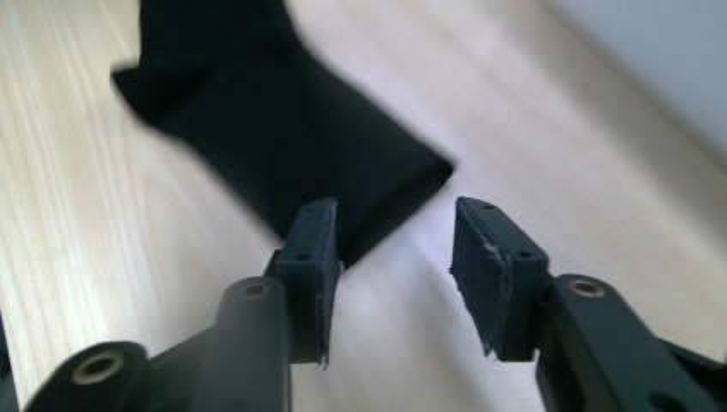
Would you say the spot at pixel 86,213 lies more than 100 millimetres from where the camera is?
Yep
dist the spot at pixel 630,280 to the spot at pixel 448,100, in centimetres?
9.9 centimetres
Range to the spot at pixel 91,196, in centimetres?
16.2 centimetres
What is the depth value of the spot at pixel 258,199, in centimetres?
15.2 centimetres
